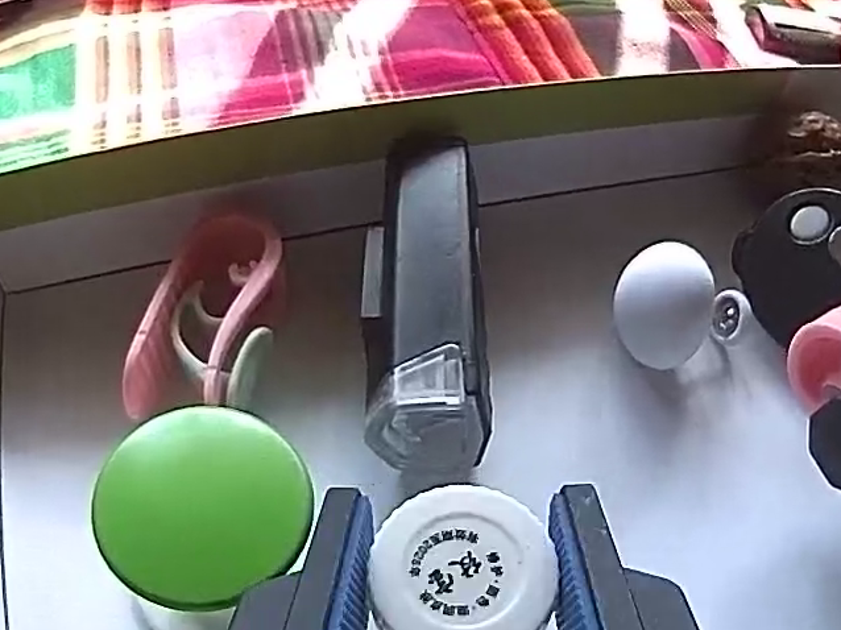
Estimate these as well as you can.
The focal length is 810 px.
If you cut the photo in half but wanted to keep the green-lidded jar near <202, 509>, which half would you throw away, right or left? right
Along the camera's left-right direction, which way would the pink strap near <202, 305> have to move to get closer to the black bike light near <433, 305>: left or right? right
If the white knob near <663, 305> were moved halfway toward the black bike light near <433, 305>, would it then be left of the black bike light near <433, 305> in the camera's view? no
In a Ken Burns effect going from the green-lidded jar near <202, 509> to the white knob near <663, 305>, does the view drift right or left? right
In 'the white knob near <663, 305> is ___ the camera than the white-capped bottle near <459, 581>', which phrase, closer to or farther from, would make the sentence wrong? closer to
